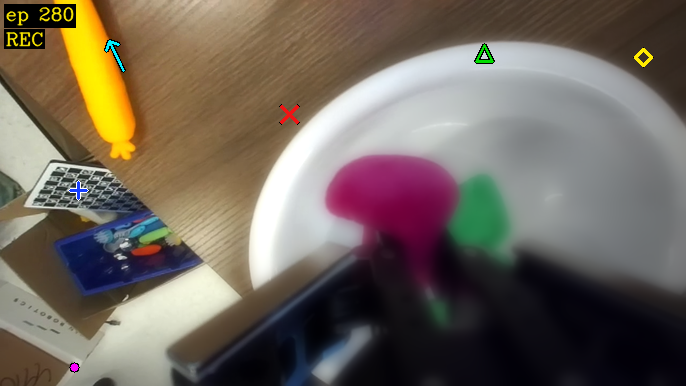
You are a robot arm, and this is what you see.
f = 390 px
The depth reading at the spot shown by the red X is 22.9cm.
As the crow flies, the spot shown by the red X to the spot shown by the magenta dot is 131.6cm.
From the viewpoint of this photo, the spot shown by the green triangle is 14.3cm away.
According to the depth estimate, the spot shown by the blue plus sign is 74.7cm from the camera.
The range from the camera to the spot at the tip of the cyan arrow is 21.3cm.
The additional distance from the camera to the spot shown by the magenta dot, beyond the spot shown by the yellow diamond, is 94.2cm.
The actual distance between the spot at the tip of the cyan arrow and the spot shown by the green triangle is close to 19.4cm.
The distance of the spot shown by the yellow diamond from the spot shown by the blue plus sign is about 85.6cm.
